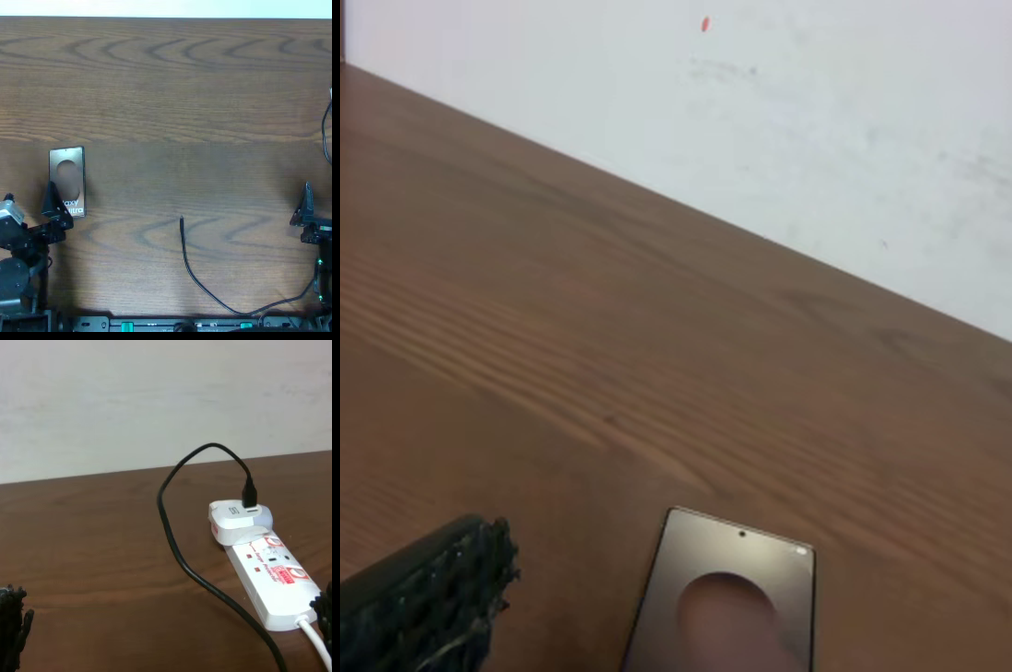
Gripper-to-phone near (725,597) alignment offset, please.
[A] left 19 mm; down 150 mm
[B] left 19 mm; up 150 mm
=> A
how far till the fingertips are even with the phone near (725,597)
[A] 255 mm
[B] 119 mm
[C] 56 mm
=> B
